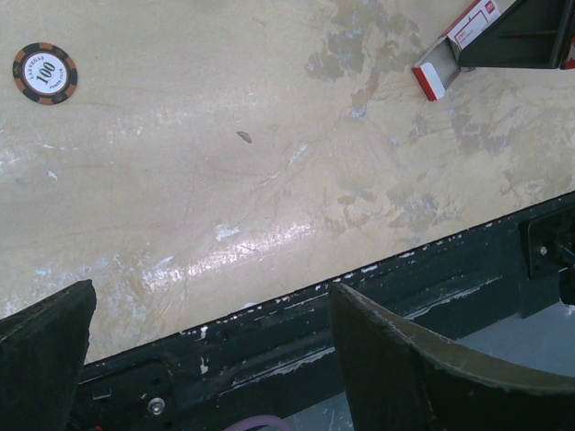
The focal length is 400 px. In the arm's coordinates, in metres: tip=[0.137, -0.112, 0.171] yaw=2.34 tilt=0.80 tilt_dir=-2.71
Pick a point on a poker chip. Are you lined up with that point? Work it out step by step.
Poker chip: at (43, 64)
Spot straight below the gripper: (150, 235)
Offset right in the image ≈ -0.070 m
Offset up in the image ≈ 0.117 m
Image right, in the arm's axes = (cos(yaw), sin(yaw)) = (cos(2.34), sin(2.34)) = (-0.696, 0.718)
Image up, in the arm's axes = (-sin(yaw), cos(yaw)) = (-0.718, -0.696)
Move = offset right × image right + offset up × image up = -0.070 × (-0.696, 0.718) + 0.117 × (-0.718, -0.696) = (-0.035, -0.132) m
Target = tip + move = (0.137, -0.112) + (-0.035, -0.132) = (0.102, -0.244) m
Distance to move = √((-0.035)² + (-0.132)²) = 0.137 m
Lined up (within 0.02 m)? 0.137 ≥ 0.02, so no
